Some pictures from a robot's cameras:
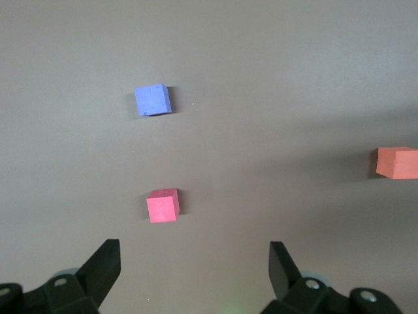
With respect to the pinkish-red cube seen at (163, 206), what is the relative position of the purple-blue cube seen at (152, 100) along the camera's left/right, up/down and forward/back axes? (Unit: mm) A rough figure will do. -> Left: 12 millimetres, up: 229 millimetres and back: 43 millimetres.
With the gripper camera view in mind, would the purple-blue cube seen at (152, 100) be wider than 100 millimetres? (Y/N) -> N.
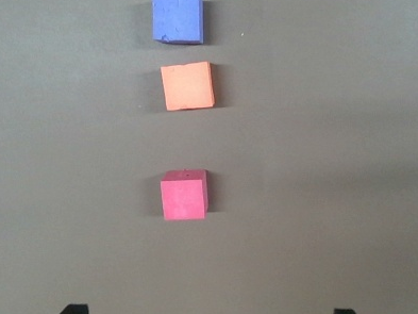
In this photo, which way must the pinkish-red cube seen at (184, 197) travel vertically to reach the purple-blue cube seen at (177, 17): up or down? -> Up.
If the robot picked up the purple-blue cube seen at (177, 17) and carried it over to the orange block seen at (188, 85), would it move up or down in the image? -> Down.
